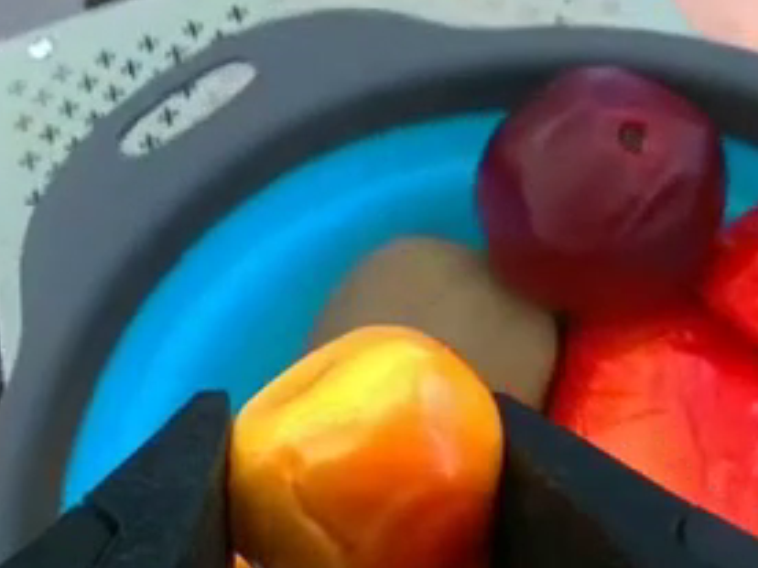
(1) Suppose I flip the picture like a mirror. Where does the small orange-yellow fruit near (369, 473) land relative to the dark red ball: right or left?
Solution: Right
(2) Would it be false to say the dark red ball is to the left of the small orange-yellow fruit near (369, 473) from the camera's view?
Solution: Yes
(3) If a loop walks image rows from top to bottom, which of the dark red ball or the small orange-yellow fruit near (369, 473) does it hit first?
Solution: The dark red ball
